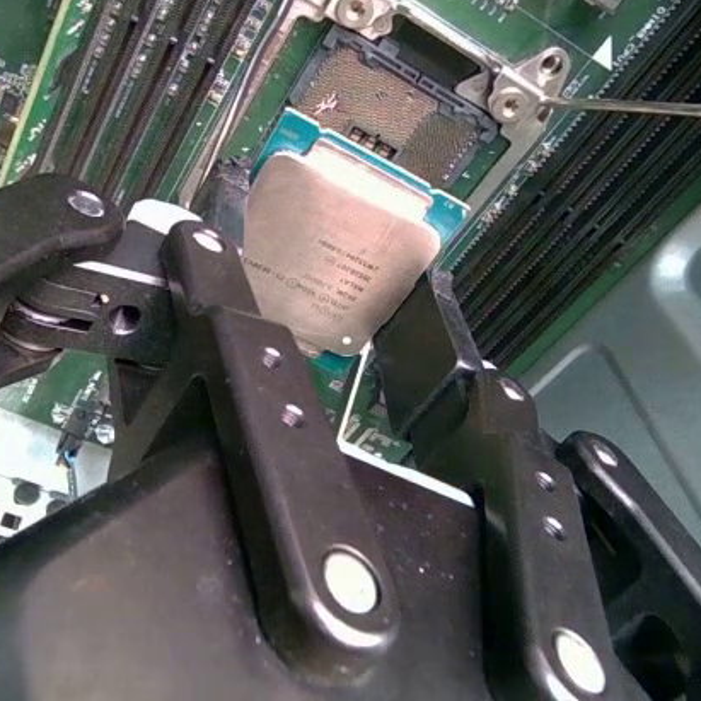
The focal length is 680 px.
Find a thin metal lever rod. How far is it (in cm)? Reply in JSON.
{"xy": [688, 110], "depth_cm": 12.9}
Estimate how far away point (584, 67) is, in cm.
16.9
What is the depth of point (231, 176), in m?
0.14
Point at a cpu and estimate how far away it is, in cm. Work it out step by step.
Position in the image: (333, 248)
Opposite edges: (248, 198), (411, 288)
Size in pixels = sqrt((411 - 248)^2 + (288 - 198)^2) = 186 px
Real size: about 4.2 cm
Depth = focal length * real size / size in pixels = 680 * 4.2 / 186 = 15.4 cm
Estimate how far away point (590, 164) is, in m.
0.18
